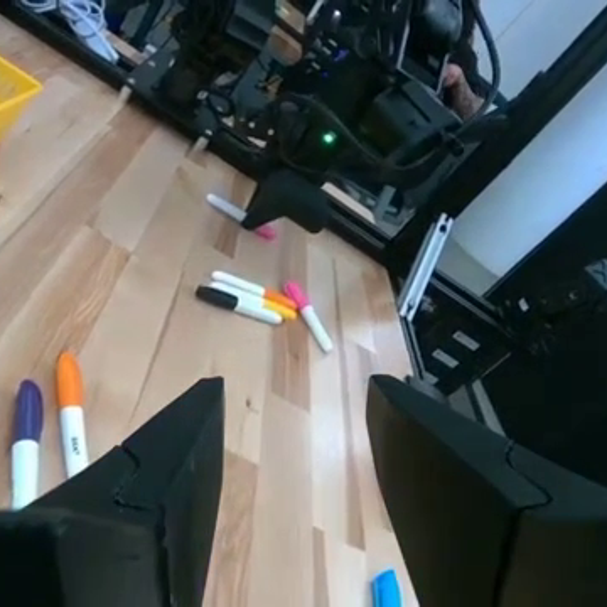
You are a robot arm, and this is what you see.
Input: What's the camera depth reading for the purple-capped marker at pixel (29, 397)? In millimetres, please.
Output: 281 millimeters
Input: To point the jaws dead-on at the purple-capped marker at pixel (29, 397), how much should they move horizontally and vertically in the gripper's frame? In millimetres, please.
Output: 125 millimeters to the left / 84 millimeters down
